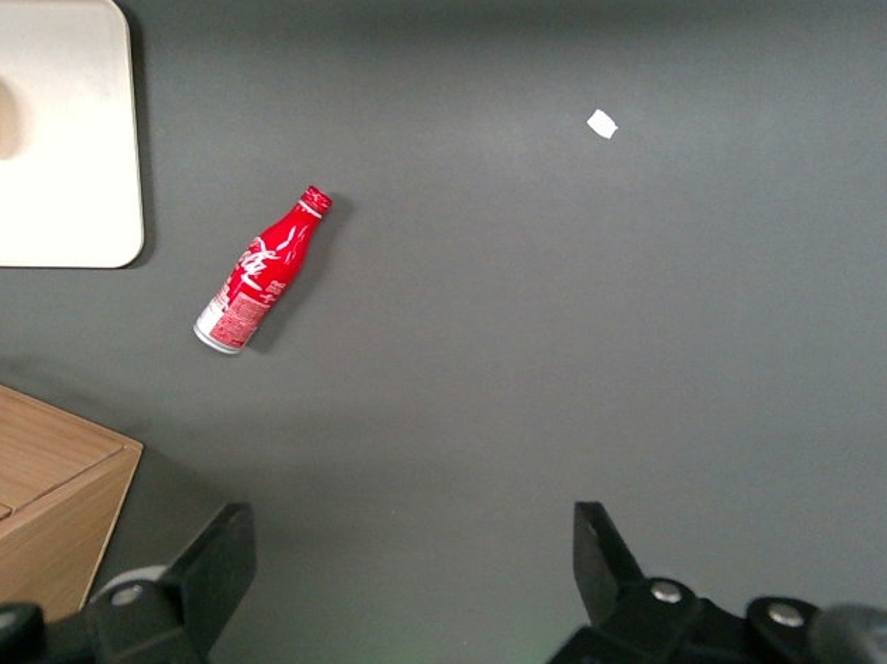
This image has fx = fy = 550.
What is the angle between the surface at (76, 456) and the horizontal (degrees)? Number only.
88
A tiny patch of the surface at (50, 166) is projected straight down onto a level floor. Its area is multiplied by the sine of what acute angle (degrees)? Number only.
89
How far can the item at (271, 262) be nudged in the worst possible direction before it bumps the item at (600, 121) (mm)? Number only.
272
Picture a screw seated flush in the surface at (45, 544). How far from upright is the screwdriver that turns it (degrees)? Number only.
90
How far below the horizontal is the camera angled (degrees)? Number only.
82
